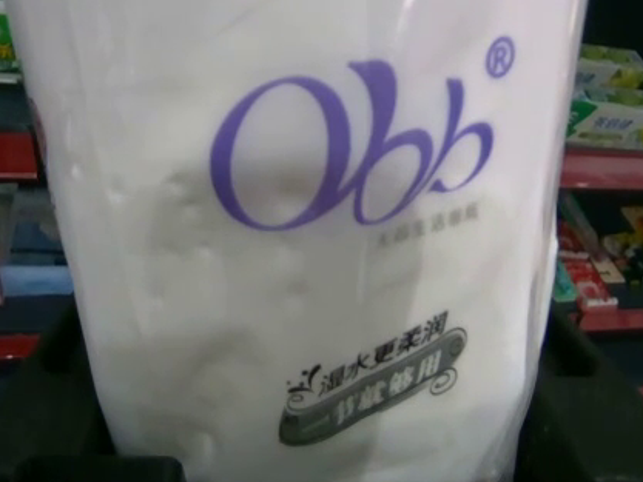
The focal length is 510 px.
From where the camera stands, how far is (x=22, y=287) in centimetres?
69.8

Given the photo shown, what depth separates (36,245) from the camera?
712mm

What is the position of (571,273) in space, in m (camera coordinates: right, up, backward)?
(0.472, -0.062, -1.046)

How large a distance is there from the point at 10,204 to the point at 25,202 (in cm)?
2.3

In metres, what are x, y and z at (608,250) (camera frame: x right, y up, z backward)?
(0.593, -0.019, -1.152)

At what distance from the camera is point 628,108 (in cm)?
55.1

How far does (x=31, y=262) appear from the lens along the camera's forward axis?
0.699 m

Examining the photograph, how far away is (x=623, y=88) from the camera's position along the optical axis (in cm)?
56.7

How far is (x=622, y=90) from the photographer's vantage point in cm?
56.6

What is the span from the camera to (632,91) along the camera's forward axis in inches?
22.47

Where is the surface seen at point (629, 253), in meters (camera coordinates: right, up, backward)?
(0.646, -0.026, -1.171)

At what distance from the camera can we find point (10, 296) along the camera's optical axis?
698mm

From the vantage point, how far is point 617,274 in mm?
1119
